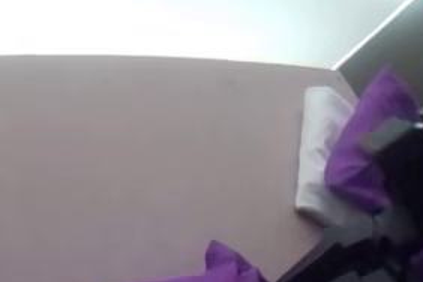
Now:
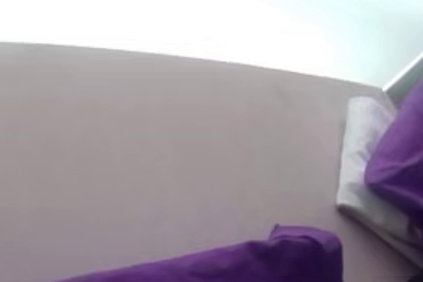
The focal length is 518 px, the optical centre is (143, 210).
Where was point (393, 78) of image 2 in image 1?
[343, 57]
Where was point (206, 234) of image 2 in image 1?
[159, 257]
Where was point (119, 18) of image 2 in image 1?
[59, 12]
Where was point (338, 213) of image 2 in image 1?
[297, 216]
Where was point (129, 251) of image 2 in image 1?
out of view
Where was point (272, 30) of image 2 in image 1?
[222, 15]
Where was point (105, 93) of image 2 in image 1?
[46, 107]
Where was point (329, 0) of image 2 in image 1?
out of view
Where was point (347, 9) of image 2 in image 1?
out of view
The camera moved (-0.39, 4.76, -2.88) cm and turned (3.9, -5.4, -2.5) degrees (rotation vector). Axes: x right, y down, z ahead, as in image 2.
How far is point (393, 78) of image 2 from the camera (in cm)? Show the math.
Same point in image 1: (343, 57)
Lens distortion: too large to triangulate
Depth ≈ 108.5 cm
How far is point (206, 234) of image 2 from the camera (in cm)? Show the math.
Same point in image 1: (159, 257)
Lens distortion: small
Corrected for the turn = (159, 257) rotated by (-3.9, 5.4, 2.5) degrees = (206, 295)
Shift in y = 295 - 234 = 61 px
Pixels from centre = 295 - 210 = 85 px
Depth = (focal length × move down - pixels from centre × move ahead) / shift = (518 × 4.76 - 85 × (-2.88)) / 61 = (2465.68 - (-244.8)) / 61 = 2710.48 / 61 = 44.4 cm
